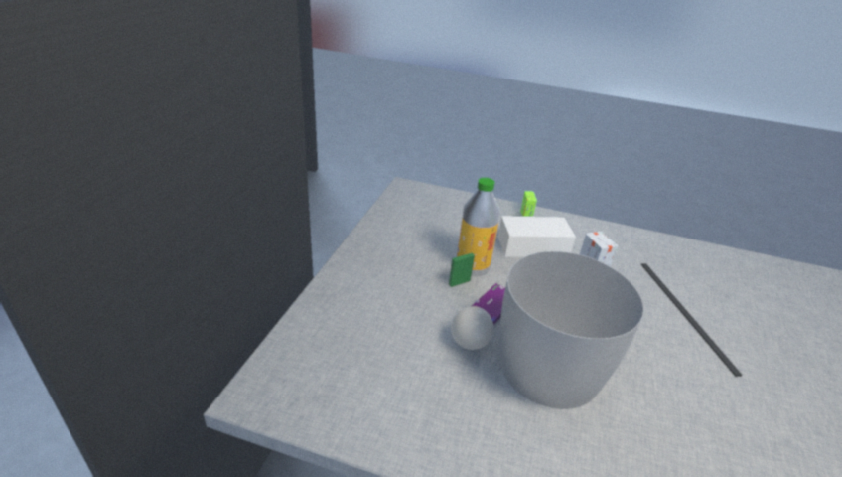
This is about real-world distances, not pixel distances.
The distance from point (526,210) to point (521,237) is 153 mm.
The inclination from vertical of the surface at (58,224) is 0°.
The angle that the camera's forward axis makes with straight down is 56°.
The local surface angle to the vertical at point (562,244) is 0°.
